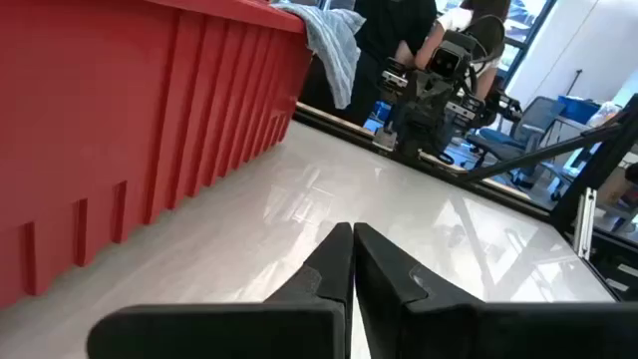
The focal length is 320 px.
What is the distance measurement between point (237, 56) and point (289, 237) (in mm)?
203

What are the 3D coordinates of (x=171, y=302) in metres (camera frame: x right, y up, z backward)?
(-0.116, -0.092, -0.248)

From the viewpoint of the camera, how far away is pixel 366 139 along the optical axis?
2.593 feet

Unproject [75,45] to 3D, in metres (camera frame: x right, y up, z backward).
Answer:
(-0.130, 0.072, -0.168)

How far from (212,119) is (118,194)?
4.73 inches

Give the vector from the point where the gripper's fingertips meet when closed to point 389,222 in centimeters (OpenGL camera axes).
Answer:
(9.2, -4.1, -37.8)

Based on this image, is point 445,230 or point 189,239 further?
point 445,230

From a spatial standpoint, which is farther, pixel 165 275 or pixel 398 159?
pixel 398 159

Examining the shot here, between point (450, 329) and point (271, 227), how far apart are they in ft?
1.136

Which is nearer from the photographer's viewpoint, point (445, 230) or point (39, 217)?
point (39, 217)

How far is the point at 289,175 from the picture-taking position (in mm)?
518

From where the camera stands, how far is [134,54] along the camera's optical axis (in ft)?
0.667

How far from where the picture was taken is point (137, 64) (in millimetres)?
209

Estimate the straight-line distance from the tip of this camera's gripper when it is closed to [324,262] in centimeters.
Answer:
3.5

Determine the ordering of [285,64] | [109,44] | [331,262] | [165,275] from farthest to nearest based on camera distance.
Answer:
[285,64] → [165,275] → [109,44] → [331,262]

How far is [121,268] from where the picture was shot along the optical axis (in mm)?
255

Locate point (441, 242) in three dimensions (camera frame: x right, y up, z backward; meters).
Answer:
(0.181, -0.091, -0.489)

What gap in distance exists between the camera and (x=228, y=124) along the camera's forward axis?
1.208 ft

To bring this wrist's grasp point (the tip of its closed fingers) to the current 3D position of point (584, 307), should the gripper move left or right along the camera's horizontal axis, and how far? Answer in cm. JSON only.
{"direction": "right", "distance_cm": 1.9}

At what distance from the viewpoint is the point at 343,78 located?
487 millimetres

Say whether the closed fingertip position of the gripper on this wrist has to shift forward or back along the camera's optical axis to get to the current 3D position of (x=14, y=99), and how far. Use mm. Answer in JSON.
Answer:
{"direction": "forward", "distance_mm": 40}

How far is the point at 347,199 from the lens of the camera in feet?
1.674

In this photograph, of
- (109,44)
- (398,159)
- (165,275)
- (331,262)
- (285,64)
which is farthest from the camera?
(398,159)

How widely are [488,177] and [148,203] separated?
695 mm

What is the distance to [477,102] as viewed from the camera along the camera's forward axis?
0.544m

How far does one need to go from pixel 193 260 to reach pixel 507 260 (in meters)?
0.469
